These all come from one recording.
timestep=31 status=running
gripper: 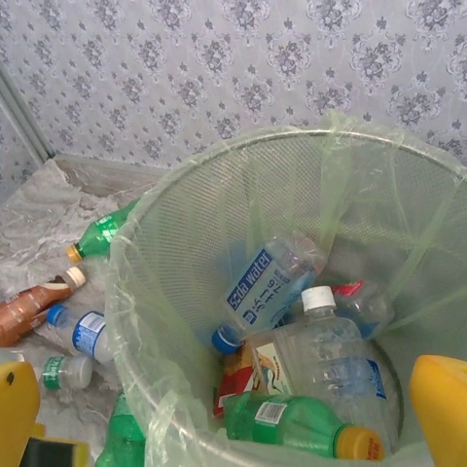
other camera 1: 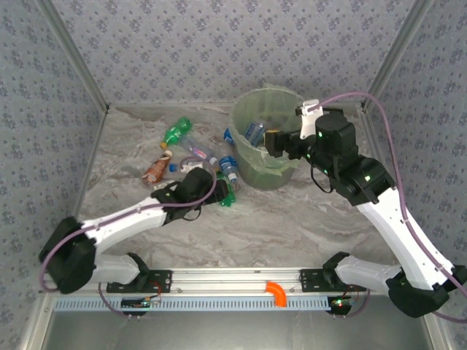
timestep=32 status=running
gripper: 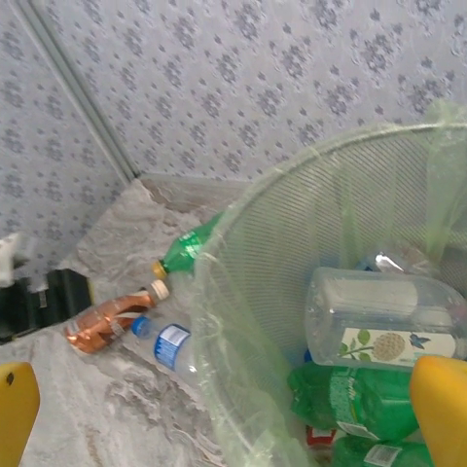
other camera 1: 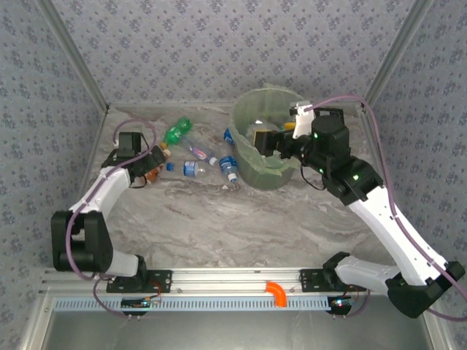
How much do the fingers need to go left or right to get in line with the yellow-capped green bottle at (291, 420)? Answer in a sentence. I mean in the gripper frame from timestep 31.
The left-right offset of the yellow-capped green bottle at (291, 420) with respect to the end effector is 55 mm to the right.

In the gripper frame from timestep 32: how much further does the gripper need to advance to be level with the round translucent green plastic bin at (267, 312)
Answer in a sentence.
The approach-axis offset between the TCP and the round translucent green plastic bin at (267, 312) is 195 mm.

